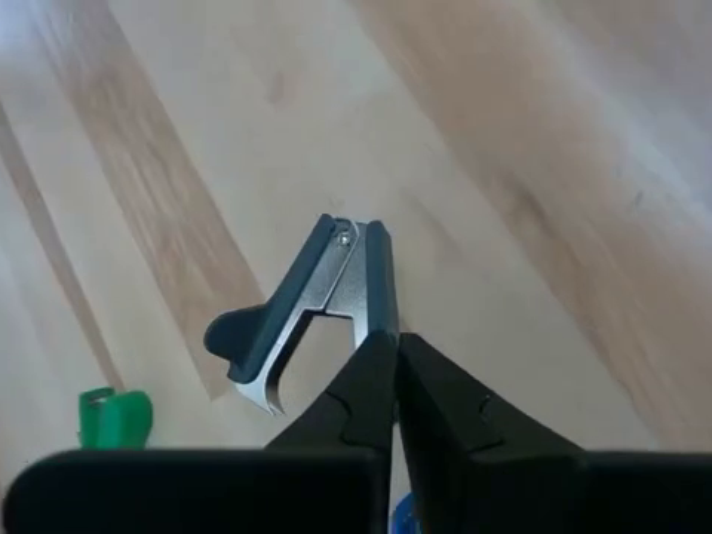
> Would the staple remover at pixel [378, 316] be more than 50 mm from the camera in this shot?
yes
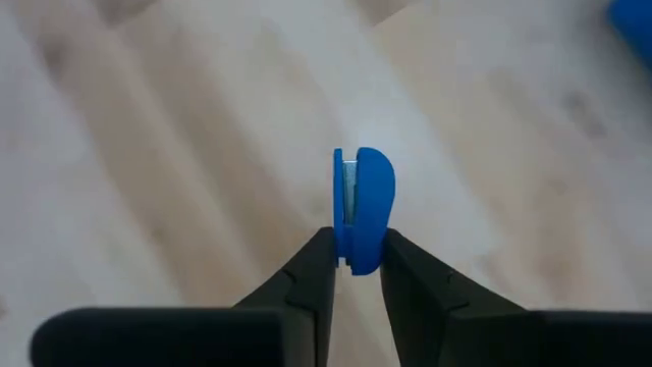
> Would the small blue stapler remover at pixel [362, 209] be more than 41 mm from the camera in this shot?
yes
